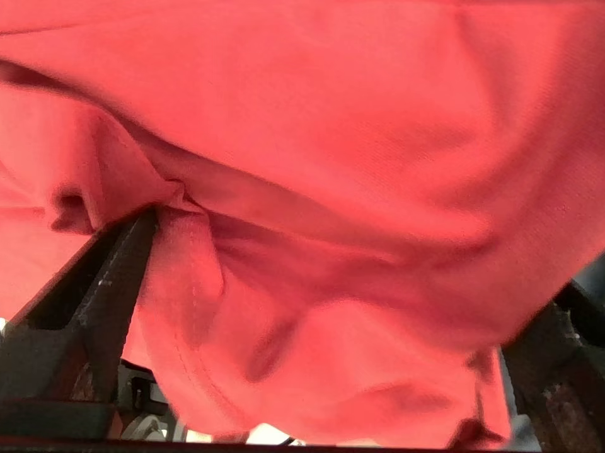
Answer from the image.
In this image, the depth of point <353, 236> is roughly 114 mm.
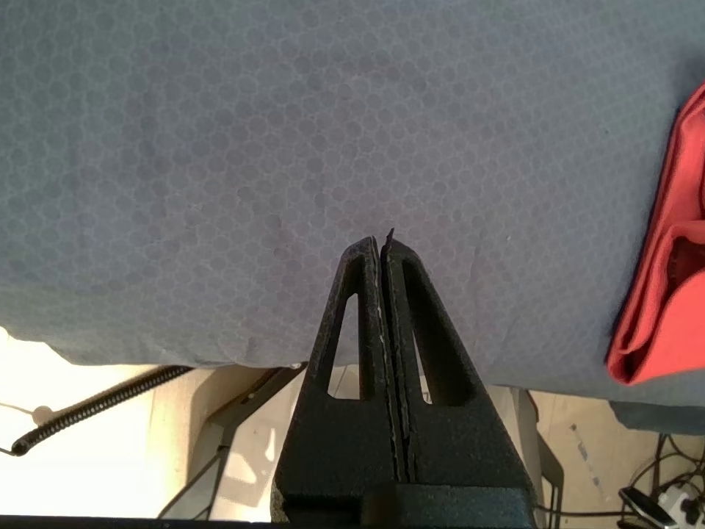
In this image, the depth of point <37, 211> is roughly 177 mm.
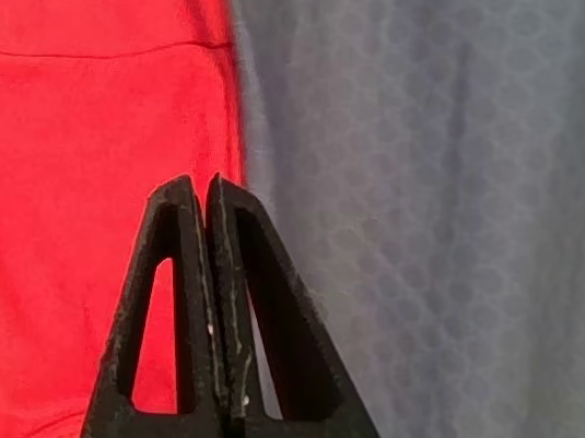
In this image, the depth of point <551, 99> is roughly 189 mm.
